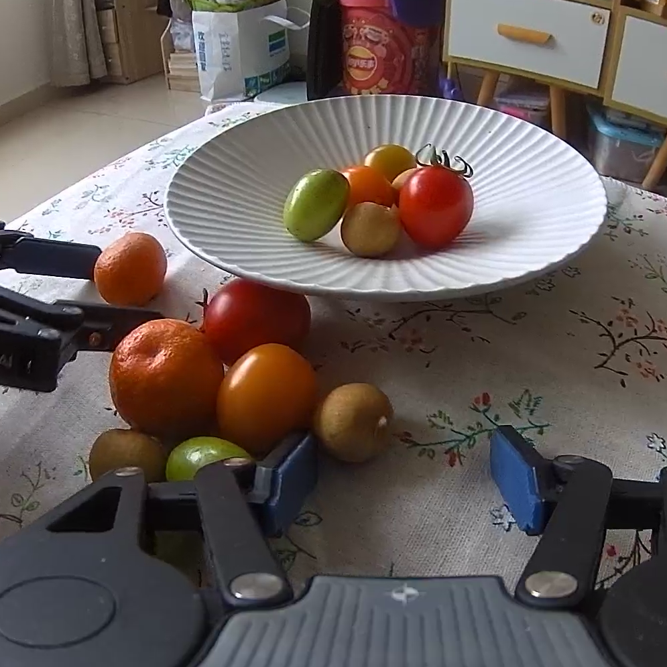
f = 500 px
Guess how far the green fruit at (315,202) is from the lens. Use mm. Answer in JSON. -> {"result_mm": 207}
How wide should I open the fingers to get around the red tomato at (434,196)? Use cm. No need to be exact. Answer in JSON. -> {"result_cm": 3}
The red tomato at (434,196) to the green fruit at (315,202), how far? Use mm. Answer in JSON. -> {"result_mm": 51}
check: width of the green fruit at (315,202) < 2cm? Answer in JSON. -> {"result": false}
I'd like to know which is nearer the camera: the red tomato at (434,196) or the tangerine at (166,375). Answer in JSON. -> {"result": "tangerine"}
